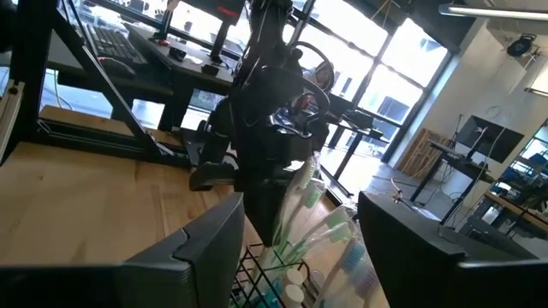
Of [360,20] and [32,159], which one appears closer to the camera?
[32,159]

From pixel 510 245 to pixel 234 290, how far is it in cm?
299.9

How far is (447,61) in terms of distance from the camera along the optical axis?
4.437m

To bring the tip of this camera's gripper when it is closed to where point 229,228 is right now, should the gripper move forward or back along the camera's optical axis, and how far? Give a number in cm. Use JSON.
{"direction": "back", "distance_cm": 2.8}

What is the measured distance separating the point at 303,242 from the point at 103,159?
1.424 ft

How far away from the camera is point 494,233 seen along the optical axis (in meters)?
2.548

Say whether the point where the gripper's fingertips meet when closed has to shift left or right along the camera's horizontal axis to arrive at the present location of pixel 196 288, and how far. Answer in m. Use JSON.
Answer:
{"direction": "left", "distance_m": 0.028}

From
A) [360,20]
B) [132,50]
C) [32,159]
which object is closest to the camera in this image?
[32,159]

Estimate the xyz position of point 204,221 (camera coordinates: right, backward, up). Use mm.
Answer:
(-21, -78, -19)

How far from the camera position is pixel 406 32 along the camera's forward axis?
405.2cm

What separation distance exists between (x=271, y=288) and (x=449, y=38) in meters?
5.112

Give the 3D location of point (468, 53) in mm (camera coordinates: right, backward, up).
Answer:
(2955, -4297, 1568)

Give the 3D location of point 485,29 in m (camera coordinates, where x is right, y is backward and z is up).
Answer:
(3.150, -4.199, 1.898)

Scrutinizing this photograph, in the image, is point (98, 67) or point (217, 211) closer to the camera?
point (217, 211)

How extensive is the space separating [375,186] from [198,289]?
4137 millimetres

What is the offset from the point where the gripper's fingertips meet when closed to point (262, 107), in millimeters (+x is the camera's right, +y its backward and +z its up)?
(-31, -230, 75)

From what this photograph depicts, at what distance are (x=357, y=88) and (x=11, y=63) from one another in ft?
13.682

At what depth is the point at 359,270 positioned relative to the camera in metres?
0.253

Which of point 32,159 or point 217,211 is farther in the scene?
point 32,159

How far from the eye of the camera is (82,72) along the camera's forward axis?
29.06 inches

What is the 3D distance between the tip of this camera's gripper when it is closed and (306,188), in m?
0.229

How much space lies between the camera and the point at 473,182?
3.212 metres

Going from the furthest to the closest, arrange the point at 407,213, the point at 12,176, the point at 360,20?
the point at 360,20, the point at 12,176, the point at 407,213

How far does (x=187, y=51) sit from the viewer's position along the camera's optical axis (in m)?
1.143

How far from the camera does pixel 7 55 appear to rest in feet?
1.433

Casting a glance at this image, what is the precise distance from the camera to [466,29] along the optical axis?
4247 mm

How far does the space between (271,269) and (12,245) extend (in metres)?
0.305
